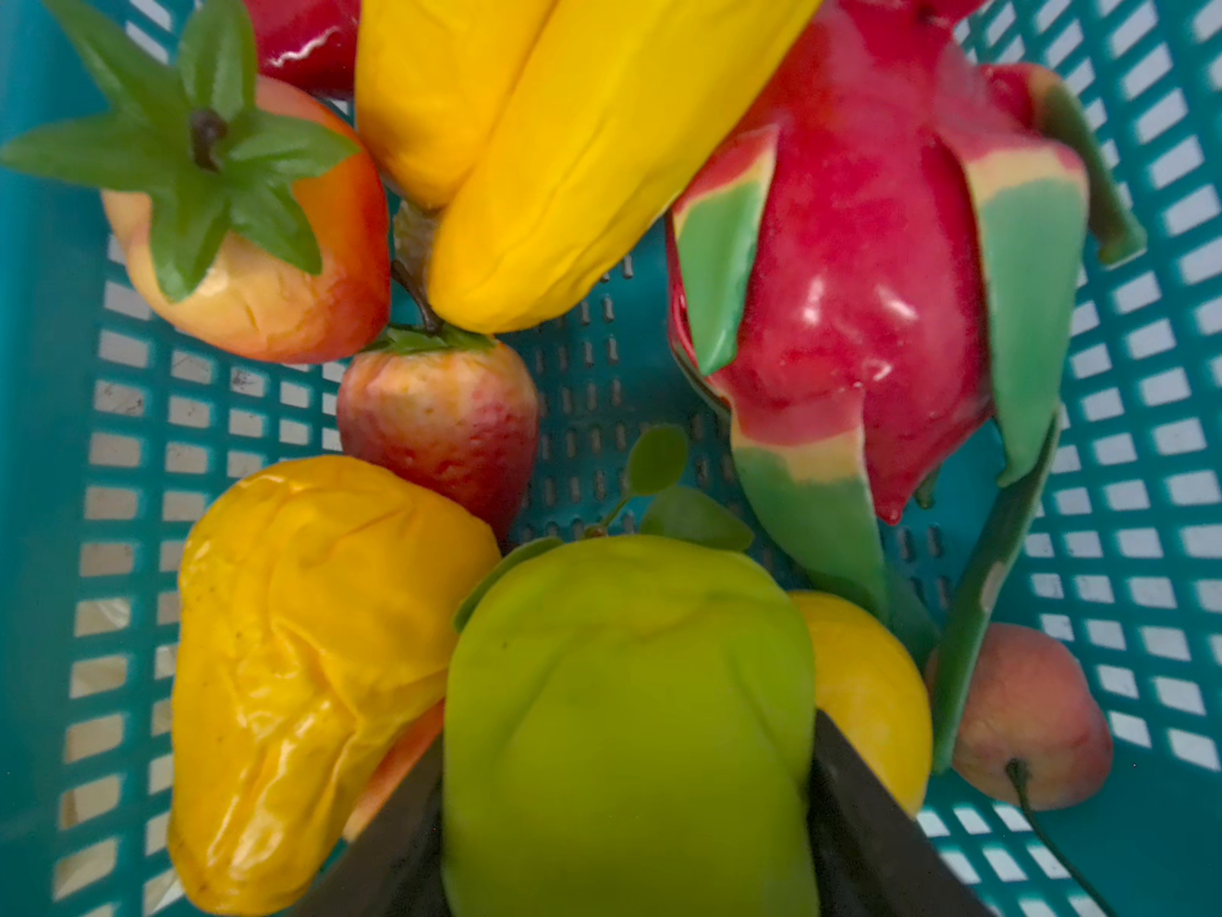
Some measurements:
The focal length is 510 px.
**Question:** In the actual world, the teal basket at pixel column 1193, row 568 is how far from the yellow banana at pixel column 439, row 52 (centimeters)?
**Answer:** 18.7 centimeters.

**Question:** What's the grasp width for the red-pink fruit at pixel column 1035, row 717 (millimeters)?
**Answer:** 35 millimeters.

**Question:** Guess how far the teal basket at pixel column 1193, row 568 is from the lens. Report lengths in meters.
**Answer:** 0.110 meters.

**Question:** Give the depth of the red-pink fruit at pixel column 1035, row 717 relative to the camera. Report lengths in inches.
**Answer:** 4.8 inches.

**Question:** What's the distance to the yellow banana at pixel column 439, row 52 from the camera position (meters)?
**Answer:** 0.102 meters.

